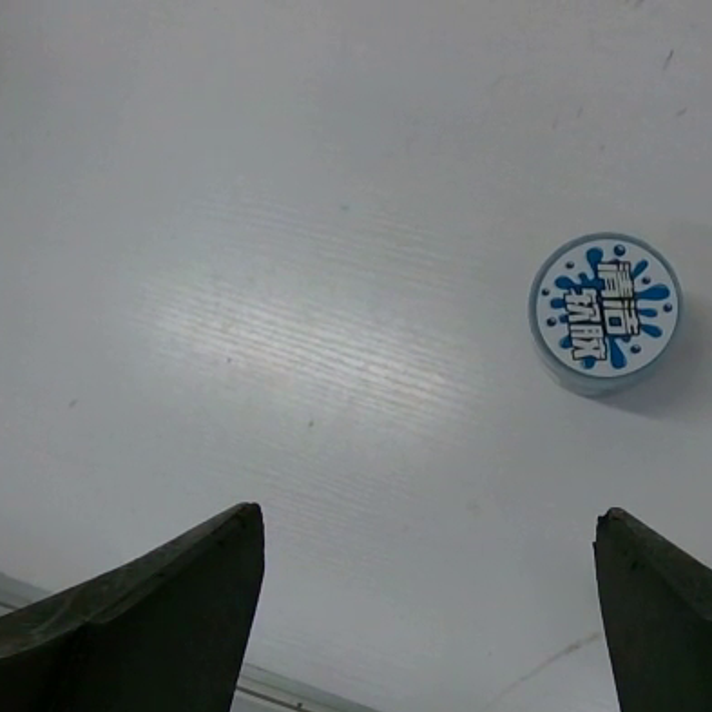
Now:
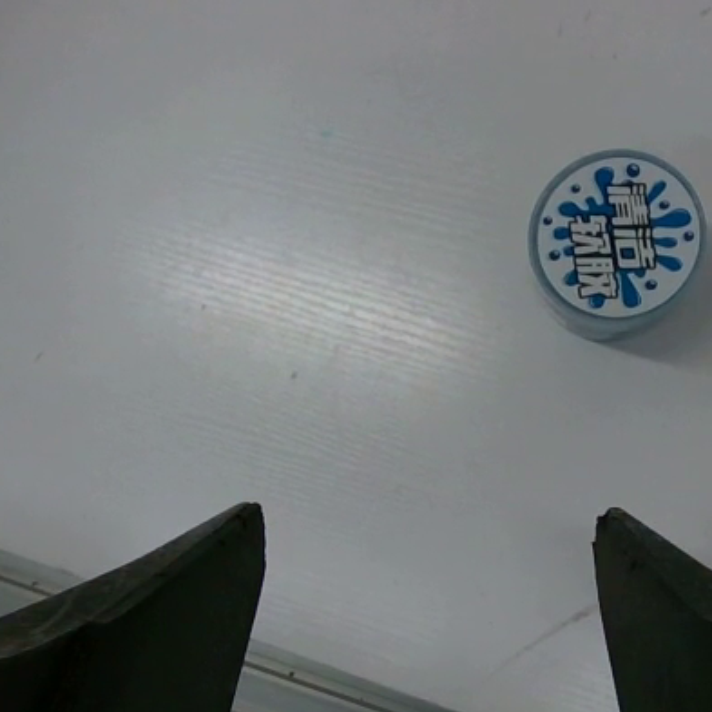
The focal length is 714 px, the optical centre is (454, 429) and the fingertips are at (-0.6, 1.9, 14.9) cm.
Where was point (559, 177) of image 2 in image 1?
[555, 254]
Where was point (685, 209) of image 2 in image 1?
[665, 284]
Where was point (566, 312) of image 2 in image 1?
[560, 371]
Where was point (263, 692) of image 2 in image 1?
out of view
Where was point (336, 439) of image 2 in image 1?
[348, 483]
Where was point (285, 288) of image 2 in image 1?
[305, 345]
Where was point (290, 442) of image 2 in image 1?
[306, 485]
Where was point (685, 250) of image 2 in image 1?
[665, 320]
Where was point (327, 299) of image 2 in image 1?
[343, 355]
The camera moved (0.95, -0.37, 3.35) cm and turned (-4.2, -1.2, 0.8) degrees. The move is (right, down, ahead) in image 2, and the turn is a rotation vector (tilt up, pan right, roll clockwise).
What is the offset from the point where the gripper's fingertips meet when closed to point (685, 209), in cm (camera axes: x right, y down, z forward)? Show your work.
In image 1: (665, 284)
Lens distortion: small, but the shift is too small to rely on once the turn is undone
Estimated depth ≈ 25.3 cm
Right of the camera = (x − centre x) × depth ÷ focal length = (685 − 454) × 25.3 ÷ 714 = 8.2 cm
Down from the camera = (y − centre y) × depth ÷ focal length = (209 − 429) × 25.3 ÷ 714 = -7.8 cm
Offset = (right, down, depth) − fingertips = (8.2, -7.8, 25.3) − (-0.6, 1.9, 14.9) = (8.8, -9.7, 10.4) cm
Between the fingers? no
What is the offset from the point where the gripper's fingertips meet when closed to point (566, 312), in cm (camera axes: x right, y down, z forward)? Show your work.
In image 1: (560, 371)
Lens distortion: small
With the camera's turn undone = (560, 371) rotated by (4.2, 1.2, -0.8) degrees = (575, 316)
Shift in x = 575 − 566 = 9 px, too small to triangulate
Estimated depth ≈ 26.6 cm
Right of the camera = (x − centre x) × depth ÷ focal length = (566 − 454) × 26.6 ÷ 714 = 4.2 cm
Down from the camera = (y − centre y) × depth ÷ focal length = (312 − 429) × 26.6 ÷ 714 = -4.4 cm
Offset = (right, down, depth) − fingertips = (4.2, -4.4, 26.6) − (-0.6, 1.9, 14.9) = (4.8, -6.3, 11.7) cm
Between the fingers? no
